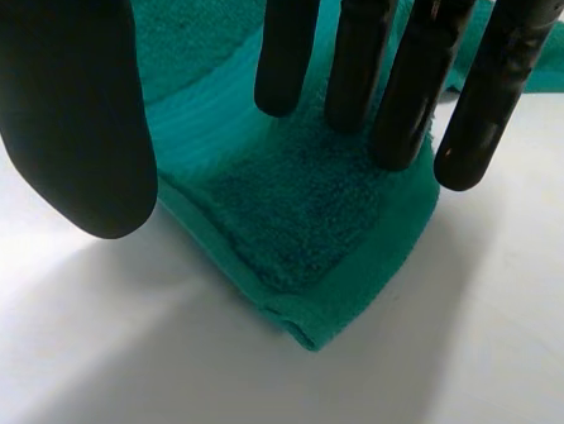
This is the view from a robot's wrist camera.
[INFO] the spot at (305, 357) camera depth (inches): 5.1
[INFO] the spot at (273, 330) observed depth (inches): 5.3
[INFO] the spot at (425, 243) depth value (inches): 6.7
[INFO] the spot at (478, 138) range from camera (inches): 6.0
